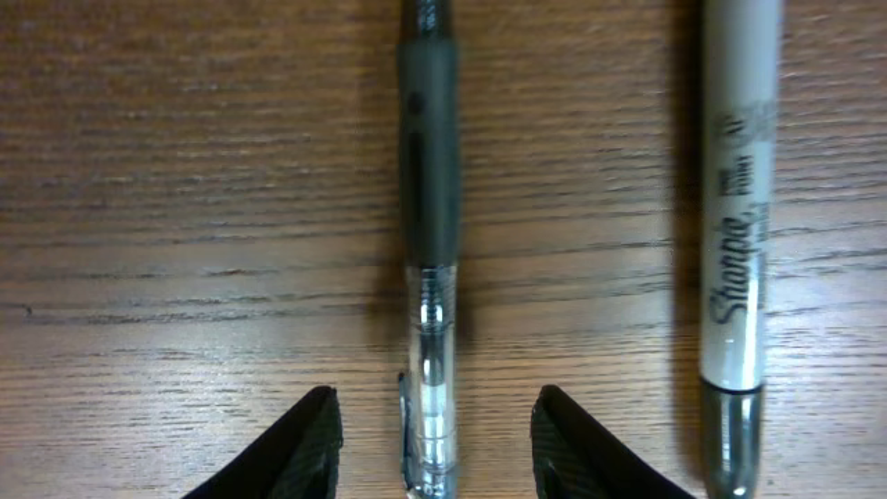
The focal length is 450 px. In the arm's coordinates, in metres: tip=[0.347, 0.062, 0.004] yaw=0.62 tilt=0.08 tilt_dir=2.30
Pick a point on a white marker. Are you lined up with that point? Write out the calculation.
White marker: at (743, 21)
Spot straight below the gripper: (441, 384)
Gap right in the image ≈ 0.050 m
Gap up in the image ≈ 0.075 m
Image right, in the arm's axes = (cos(yaw), sin(yaw)) = (cos(0.62), sin(0.62)) = (0.814, 0.581)
Image up, in the arm's axes = (-sin(yaw), cos(yaw)) = (-0.581, 0.814)
Move = gap right × image right + gap up × image up = 0.050 × (0.814, 0.581) + 0.075 × (-0.581, 0.814) = (-0.003, 0.090) m
New position = tip + move = (0.347, 0.062) + (-0.003, 0.090) = (0.344, 0.152) m
Length of the move = √((-0.003)² + 0.090²) = 0.090 m
Lined up (within 0.02 m)? 0.090 ≥ 0.02, so no
